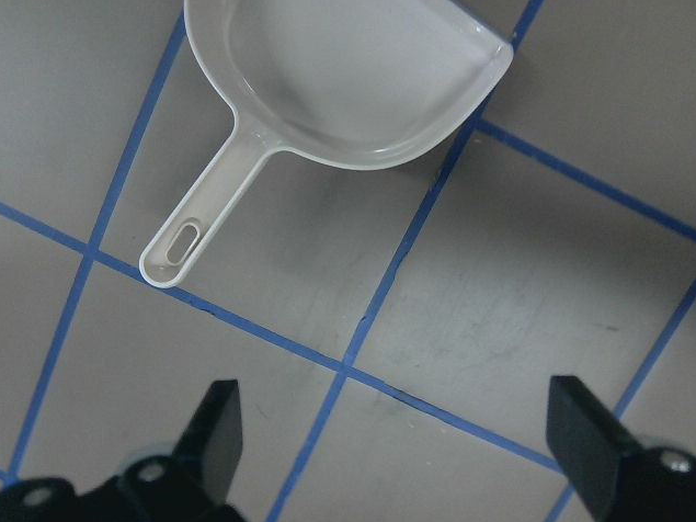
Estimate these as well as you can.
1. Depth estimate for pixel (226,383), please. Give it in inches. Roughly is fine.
In camera coordinates, pixel (226,383) has a depth of 5 inches.
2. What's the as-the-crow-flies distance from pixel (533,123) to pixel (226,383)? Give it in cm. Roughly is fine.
The real-world distance between pixel (533,123) and pixel (226,383) is approximately 35 centimetres.
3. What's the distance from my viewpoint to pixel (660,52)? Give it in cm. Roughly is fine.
Pixel (660,52) is at a depth of 39 centimetres.
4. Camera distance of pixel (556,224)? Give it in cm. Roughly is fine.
From the viewpoint of this photo, pixel (556,224) is 42 centimetres away.
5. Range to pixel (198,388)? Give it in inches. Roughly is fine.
Pixel (198,388) is at a depth of 18 inches.
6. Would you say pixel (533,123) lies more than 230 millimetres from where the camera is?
yes
